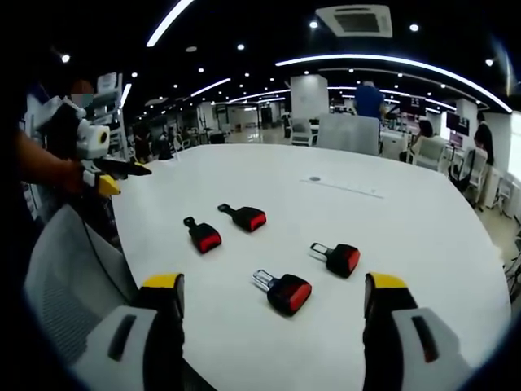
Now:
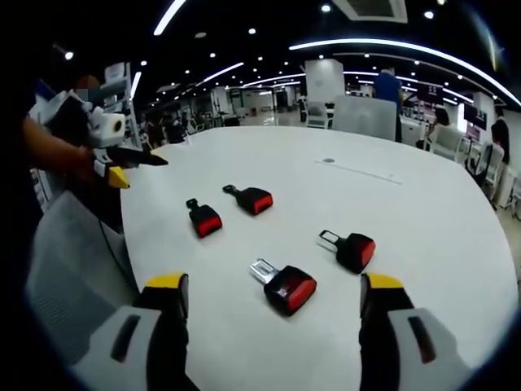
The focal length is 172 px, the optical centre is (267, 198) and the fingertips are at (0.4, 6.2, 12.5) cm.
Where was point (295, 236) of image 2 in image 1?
[289, 249]
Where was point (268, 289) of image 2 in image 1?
[270, 294]
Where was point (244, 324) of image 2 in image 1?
[251, 326]
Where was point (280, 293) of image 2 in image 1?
[282, 297]
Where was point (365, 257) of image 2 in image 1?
[352, 264]
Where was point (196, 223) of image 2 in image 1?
[197, 240]
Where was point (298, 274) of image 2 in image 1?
[295, 280]
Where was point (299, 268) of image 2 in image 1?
[297, 275]
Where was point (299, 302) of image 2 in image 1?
[299, 304]
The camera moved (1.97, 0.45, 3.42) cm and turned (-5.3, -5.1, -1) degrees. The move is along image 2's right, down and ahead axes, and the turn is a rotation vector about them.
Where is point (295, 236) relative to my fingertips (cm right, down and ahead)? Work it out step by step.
Same point in image 1: (289, 249)
Lens distortion: small
Corrected for the turn = (289, 249) rotated by (5.3, 5.1, 1) degrees = (303, 233)
Shift in x = 303 - 295 = 8 px, too small to triangulate
Depth: about 27.2 cm
Right of the camera: about 4.6 cm
Down from the camera: about 6.1 cm
Offset = (right, down, depth) - fingertips = (4.6, 6.1, 27.2) - (0.4, 6.2, 12.5) = (4.2, -0.1, 14.7) cm
Is that point where the fingertips would close? no
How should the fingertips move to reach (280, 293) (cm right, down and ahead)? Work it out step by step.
Same point in image 1: (282, 297)
Lens distortion: large, but it has little effect on this depth
Corrected for the turn = (282, 297) rotated by (5.3, 5.1, 1) degrees = (295, 278)
Shift in x = 295 - 280 = 15 px
Pixels from centre = 295 - 267 = 28 px
Depth = (focal length * move right - pixels from centre * move ahead) / shift = (172 * 1.97 - 28 * 3.42) / 15 = (338.84 - 95.76) / 15 = 243.08 / 15 = 16.2 cm
Right of the camera: about 1.4 cm
Down from the camera: about 10.1 cm
Offset = (right, down, depth) - fingertips = (1.4, 10.1, 16.2) - (0.4, 6.2, 12.5) = (1.0, 3.9, 3.7) cm
Is that point where the fingertips would close? no
